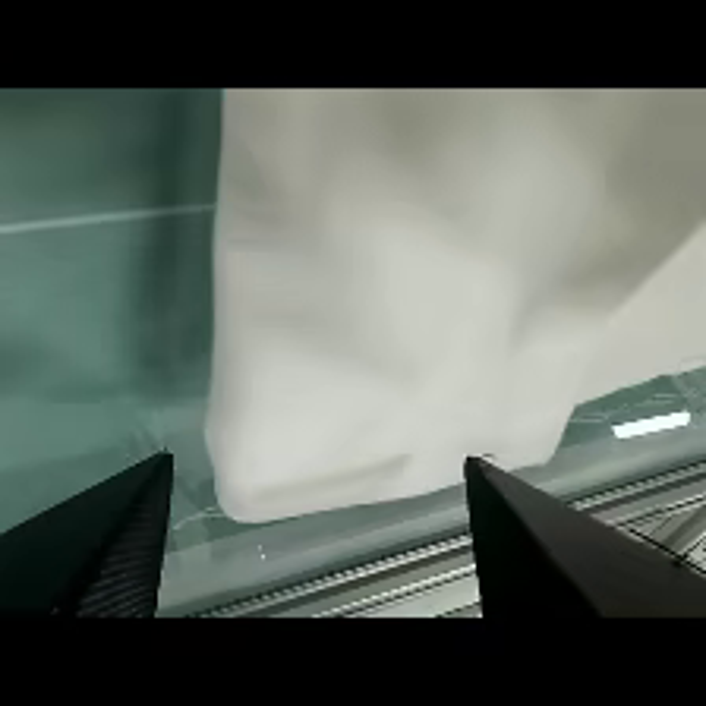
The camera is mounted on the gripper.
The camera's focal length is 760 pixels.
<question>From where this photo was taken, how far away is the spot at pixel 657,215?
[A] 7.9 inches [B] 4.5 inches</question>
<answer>A</answer>
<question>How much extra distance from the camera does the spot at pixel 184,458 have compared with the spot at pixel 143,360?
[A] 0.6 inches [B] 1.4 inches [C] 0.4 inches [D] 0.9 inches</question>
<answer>B</answer>
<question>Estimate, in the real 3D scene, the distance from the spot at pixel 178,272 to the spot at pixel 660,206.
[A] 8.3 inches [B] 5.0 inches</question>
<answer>B</answer>
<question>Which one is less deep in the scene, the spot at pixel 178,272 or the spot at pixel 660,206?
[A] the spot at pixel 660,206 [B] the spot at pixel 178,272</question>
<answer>B</answer>
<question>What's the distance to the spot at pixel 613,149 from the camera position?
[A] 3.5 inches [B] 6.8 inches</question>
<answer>B</answer>
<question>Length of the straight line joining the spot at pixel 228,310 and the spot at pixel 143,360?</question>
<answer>0.9 inches</answer>
